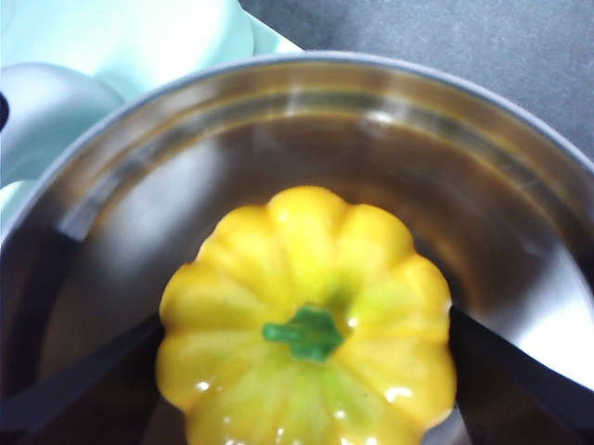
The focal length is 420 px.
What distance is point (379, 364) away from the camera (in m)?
0.09

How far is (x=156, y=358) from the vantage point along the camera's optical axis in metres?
0.10

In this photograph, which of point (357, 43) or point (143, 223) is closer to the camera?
point (143, 223)

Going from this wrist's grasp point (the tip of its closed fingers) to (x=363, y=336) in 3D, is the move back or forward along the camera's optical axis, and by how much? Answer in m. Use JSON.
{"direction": "back", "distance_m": 0.034}

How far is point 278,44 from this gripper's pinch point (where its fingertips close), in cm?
12.6

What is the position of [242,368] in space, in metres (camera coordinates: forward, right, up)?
(0.085, -0.013, -0.030)

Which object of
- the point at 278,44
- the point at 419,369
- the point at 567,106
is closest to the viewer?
the point at 419,369

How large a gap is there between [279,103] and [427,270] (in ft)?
0.17

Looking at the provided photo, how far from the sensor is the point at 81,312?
115 mm

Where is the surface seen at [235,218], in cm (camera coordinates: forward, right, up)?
(10.1, -1.7, 0.1)

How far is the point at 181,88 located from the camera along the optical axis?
9.3 cm

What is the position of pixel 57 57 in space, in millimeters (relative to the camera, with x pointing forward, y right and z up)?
(151, -89, 59)

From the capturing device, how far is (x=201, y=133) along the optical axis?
0.347ft

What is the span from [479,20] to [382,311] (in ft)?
0.66

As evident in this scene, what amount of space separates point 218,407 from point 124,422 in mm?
27

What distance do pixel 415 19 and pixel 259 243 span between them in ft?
0.62

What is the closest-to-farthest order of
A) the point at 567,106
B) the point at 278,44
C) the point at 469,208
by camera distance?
the point at 469,208, the point at 278,44, the point at 567,106

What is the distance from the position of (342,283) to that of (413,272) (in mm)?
16

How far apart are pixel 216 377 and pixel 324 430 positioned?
2.4 centimetres

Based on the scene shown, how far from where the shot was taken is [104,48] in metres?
0.15

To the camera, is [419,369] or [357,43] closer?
[419,369]

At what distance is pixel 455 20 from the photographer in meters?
0.23

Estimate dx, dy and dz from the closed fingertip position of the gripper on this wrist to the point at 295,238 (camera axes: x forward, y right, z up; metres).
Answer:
(-0.027, -0.003, 0.026)

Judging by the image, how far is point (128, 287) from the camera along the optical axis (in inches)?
4.82

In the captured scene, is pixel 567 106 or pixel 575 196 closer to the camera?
pixel 575 196

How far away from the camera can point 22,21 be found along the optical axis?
15.4 centimetres

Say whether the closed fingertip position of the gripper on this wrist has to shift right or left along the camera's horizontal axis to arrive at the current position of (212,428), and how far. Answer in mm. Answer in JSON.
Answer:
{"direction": "left", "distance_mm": 19}
